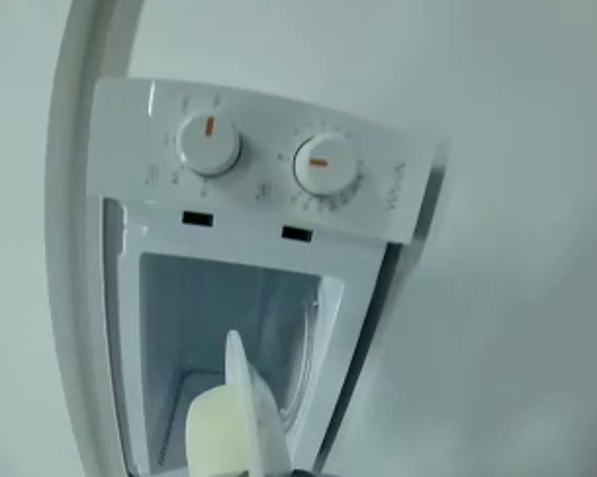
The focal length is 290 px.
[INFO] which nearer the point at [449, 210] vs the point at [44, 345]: The point at [449, 210].
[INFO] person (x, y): Not in view.
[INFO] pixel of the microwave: [237, 225]
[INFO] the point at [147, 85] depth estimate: 6.8 inches.
